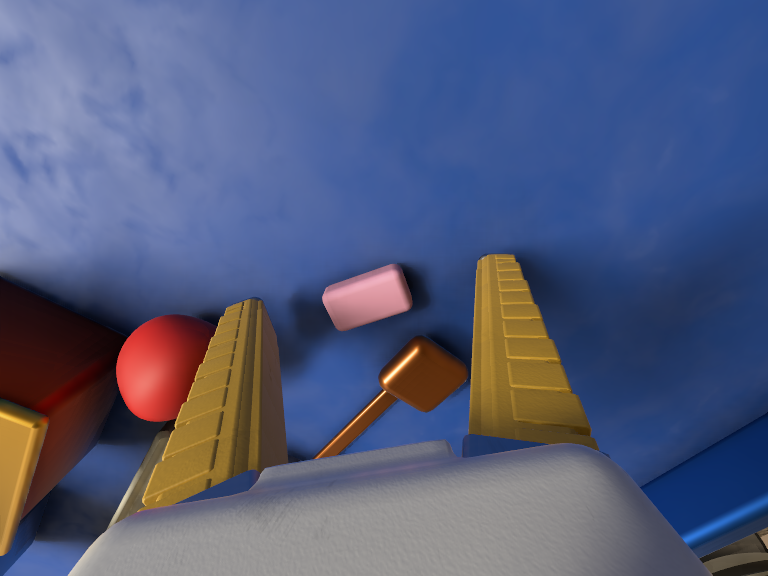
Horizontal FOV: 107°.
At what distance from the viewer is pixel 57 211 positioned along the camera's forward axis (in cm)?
16.1

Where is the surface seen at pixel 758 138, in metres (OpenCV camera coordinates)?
(0.191, -0.076, 0.146)

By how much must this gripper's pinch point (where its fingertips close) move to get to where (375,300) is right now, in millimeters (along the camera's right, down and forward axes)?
(2, 2, -4)

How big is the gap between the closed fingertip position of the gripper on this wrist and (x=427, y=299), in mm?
38

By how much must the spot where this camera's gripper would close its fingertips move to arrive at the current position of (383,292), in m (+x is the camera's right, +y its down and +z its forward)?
(0.006, -0.003, -0.006)

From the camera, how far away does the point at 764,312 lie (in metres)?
0.187

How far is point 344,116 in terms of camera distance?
142 mm

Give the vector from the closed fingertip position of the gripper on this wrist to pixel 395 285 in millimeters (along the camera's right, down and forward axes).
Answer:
(13, -7, -8)

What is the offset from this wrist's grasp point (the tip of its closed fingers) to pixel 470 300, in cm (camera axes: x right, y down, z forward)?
(6.2, 0.3, 1.6)

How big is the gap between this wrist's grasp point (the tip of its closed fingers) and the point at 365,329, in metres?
0.034

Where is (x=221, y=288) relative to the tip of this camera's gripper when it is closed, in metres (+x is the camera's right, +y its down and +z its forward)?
(-0.096, -0.005, 0.013)

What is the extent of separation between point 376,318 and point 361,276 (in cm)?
2.6

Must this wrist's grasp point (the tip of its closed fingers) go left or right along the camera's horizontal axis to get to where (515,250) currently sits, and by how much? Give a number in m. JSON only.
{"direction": "right", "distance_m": 0.085}

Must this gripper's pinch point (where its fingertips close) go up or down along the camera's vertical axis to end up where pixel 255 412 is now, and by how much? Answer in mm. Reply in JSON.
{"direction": "down", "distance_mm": 30}

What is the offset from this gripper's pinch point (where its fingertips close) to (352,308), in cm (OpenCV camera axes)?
(-1.2, 0.7, -0.2)

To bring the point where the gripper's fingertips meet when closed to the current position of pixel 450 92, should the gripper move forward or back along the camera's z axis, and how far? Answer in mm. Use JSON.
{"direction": "back", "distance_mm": 30}

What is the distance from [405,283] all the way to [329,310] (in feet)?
0.155

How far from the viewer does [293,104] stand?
0.140 metres

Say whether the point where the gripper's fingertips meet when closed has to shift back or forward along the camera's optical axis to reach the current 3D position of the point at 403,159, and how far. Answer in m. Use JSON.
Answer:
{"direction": "back", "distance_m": 0.018}
